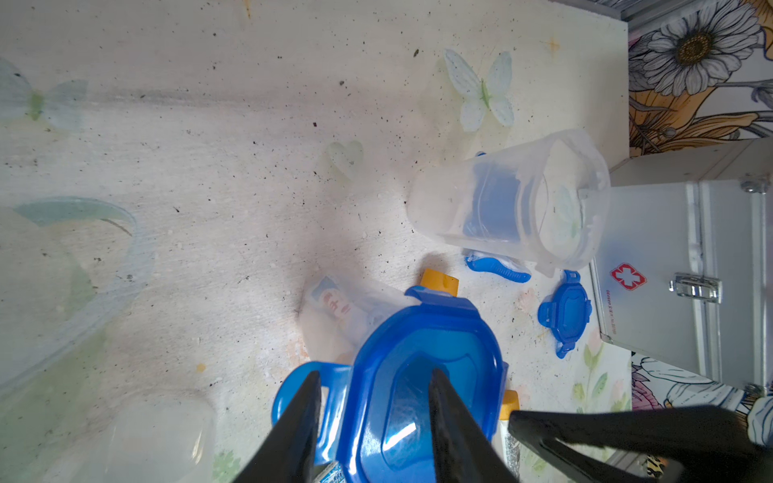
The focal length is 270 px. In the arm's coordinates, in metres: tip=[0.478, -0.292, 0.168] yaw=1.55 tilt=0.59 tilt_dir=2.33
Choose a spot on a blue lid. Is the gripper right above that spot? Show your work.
Blue lid: at (565, 314)
Spot straight below the gripper: (369, 374)
Offset right in the picture ≈ 0.368 m
Offset up in the picture ≈ -0.080 m, ignoring height (the point only appears above the landing spot because of the viewpoint)
Picture right, in the arm's axes = (cos(yaw), sin(yaw)) = (cos(1.55), sin(1.55)) = (0.021, 1.000)
Picture up, in the arm's axes = (-sin(yaw), cos(yaw)) = (-1.000, 0.021)
Move = offset right × picture right + offset up × picture up = 0.368 × (0.021, 1.000) + (-0.080) × (-1.000, 0.021) = (0.088, 0.366) m
New position = tip + move = (0.478, -0.292) + (0.088, 0.366) = (0.566, 0.074) m
Distance to move = √(0.088² + 0.366²) = 0.376 m
Lined up (within 0.02 m)? 0.376 ≥ 0.02, so no
